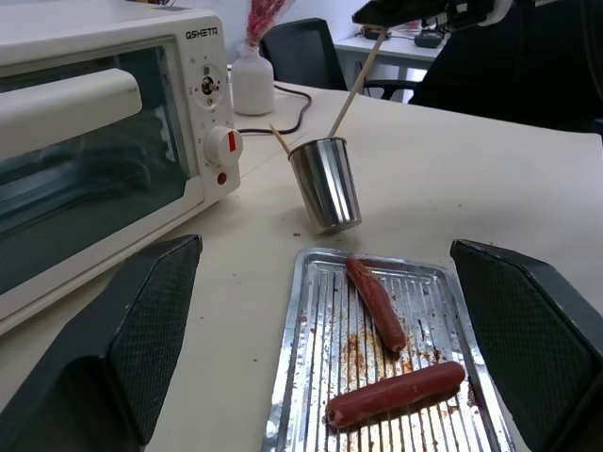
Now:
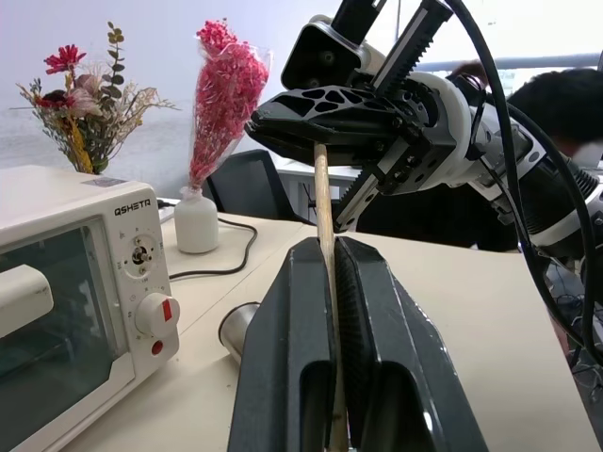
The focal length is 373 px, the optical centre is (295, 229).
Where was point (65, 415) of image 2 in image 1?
[151, 218]
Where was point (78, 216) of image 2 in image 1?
[154, 33]
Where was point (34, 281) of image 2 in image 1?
[127, 80]
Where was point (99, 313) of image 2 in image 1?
[173, 136]
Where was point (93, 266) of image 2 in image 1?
[168, 88]
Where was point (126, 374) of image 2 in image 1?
[197, 196]
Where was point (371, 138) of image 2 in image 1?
out of view
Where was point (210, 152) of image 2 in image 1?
[268, 5]
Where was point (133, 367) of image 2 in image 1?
[202, 191]
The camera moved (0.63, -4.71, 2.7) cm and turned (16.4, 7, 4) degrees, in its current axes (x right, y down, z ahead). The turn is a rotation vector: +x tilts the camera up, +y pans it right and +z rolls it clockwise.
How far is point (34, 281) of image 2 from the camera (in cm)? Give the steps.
In image 1: (127, 80)
Lens distortion: small
Without the rotation = (127, 80) rotated by (-16.4, -7, -4) degrees = (76, 202)
Shift in y = 202 − 281 = -79 px
Pixels from centre = 202 − 229 = -27 px
Depth = (focal length × move down − pixels from centre × move ahead) ÷ shift = (373 × (-4.71) − (-27) × 2.7) ÷ (-79) = (-1756.83 − (-72.9)) ÷ (-79) = -1683.93 ÷ (-79) = 21.3 cm
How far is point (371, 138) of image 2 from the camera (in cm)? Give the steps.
In image 1: out of view, so can't triangulate
Depth ≈ 19.0 cm
